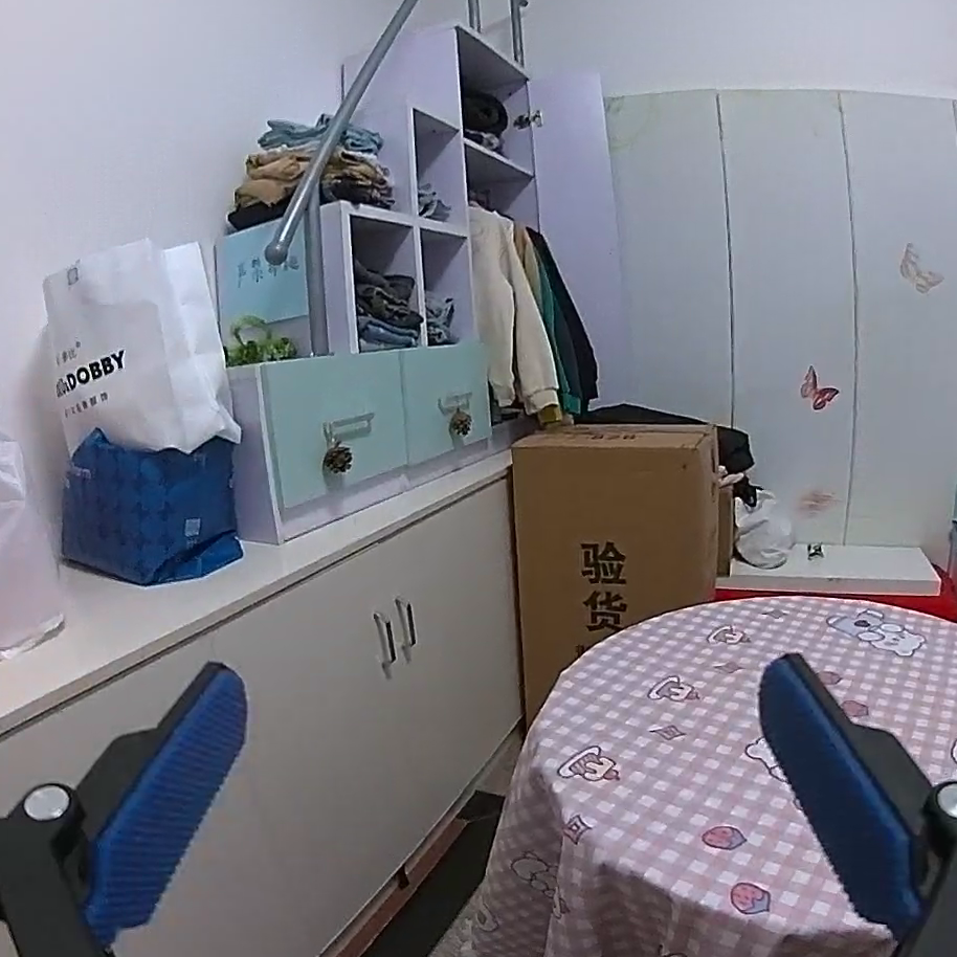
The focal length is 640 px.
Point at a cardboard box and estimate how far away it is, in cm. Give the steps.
Position in the image: (616, 540)
Edges: (516, 576), (716, 564)
Span in pixels = √((716 - 516)² + (576 - 564)²) = 200 px
Physical span ≈ 47.3 cm
Depth = focal length · physical span / span in pixels = 640 · 47.3 / 200 = 151.4 cm
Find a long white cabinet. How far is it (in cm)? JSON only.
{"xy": [286, 697], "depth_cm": 86.2}
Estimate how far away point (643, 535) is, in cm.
138.8
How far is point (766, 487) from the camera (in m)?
1.912
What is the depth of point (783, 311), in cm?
177.1
